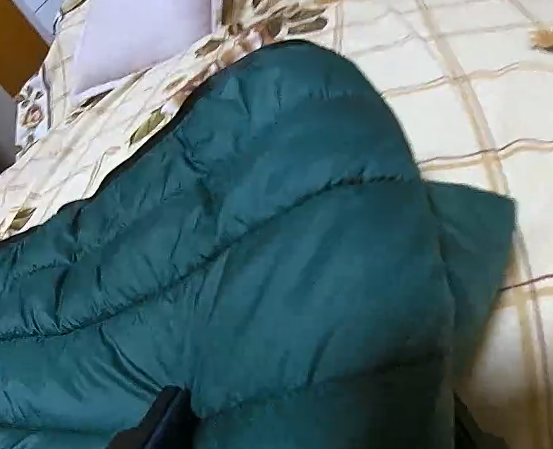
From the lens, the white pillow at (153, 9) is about 70.9 centimeters away.
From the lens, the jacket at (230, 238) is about 11.2 centimeters away.
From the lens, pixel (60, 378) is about 12.1 centimeters away.
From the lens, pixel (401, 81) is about 29.3 centimeters away.
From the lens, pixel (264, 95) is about 14.0 centimeters away.
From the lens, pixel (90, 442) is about 10.3 centimeters away.
